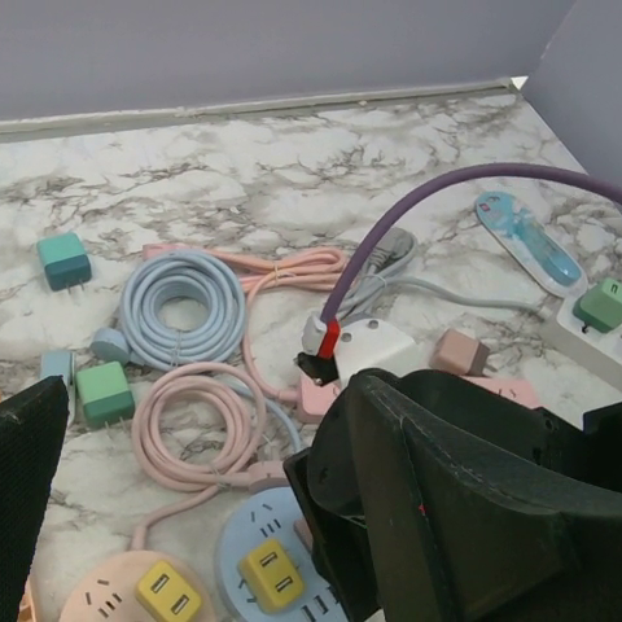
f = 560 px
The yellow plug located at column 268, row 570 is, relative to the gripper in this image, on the right.
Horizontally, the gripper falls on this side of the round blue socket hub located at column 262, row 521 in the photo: left
